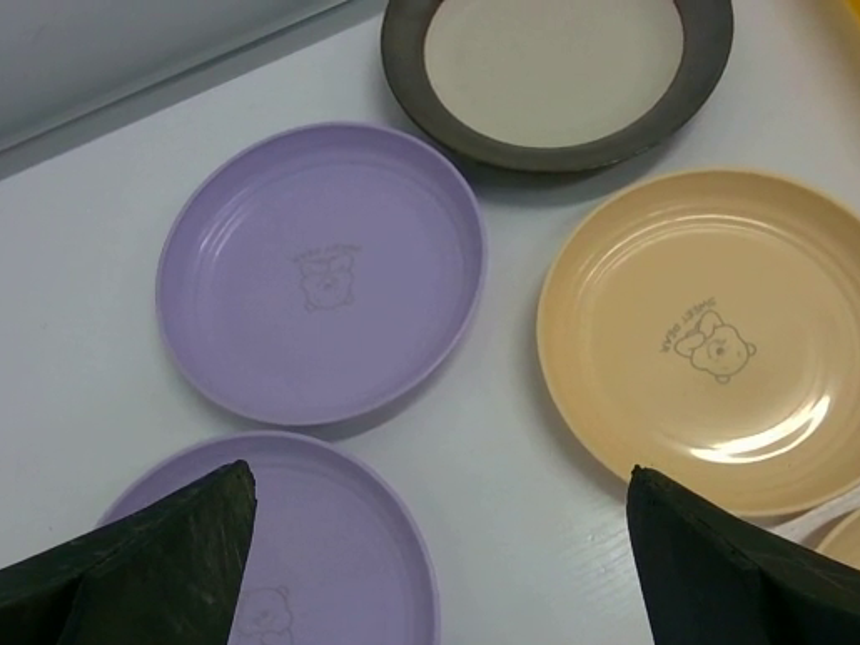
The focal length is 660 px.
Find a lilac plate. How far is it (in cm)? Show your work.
Position in the image: (324, 259)
Opposite edges: (170, 350), (473, 198)
Apparent size = √((473 − 170)² + (350 − 198)²) = 339 px
True size ≈ 19.7 cm
Depth = focal length × true size / apparent size = 660 × 19.7 / 339 = 38.4 cm
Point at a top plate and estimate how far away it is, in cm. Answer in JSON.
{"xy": [732, 333], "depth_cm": 36.4}
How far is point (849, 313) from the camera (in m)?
0.357
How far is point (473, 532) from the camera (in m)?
0.348
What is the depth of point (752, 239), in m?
0.377
